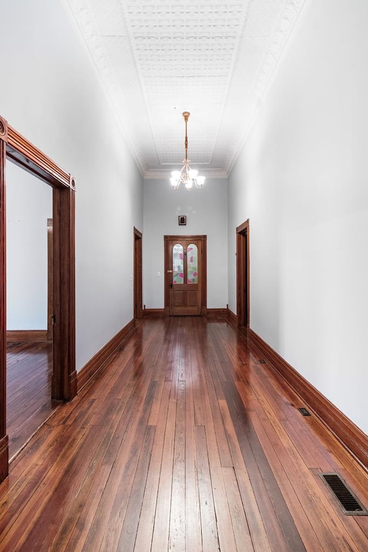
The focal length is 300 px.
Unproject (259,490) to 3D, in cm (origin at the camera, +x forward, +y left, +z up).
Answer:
(176, -44, -125)

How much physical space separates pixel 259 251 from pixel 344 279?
2.60m

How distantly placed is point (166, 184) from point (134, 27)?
4946mm

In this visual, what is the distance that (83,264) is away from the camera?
11.0ft

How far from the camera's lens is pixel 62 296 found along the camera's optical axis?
9.71 ft

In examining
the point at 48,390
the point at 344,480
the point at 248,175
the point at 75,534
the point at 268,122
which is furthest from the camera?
the point at 248,175

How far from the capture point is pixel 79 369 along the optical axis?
3236mm

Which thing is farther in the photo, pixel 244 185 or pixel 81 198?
pixel 244 185

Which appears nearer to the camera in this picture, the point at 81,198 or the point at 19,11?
the point at 19,11

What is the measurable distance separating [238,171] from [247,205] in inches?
50.8

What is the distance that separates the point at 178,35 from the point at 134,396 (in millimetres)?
3894

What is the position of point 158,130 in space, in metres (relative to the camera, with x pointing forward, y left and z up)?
(5.73, 0.47, 2.76)

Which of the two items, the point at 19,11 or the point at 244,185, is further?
the point at 244,185

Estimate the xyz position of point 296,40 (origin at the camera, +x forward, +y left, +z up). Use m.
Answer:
(3.07, -1.14, 2.39)

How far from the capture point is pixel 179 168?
785cm

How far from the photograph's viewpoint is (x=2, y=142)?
1.86 m

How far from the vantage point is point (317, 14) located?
2596 mm

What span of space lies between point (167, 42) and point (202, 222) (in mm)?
4928

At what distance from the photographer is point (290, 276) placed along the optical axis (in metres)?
3.37

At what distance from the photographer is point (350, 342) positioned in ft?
7.06

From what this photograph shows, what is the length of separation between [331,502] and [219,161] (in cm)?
706

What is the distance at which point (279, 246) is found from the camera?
3770mm

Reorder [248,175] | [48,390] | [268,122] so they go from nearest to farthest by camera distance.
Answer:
[48,390]
[268,122]
[248,175]
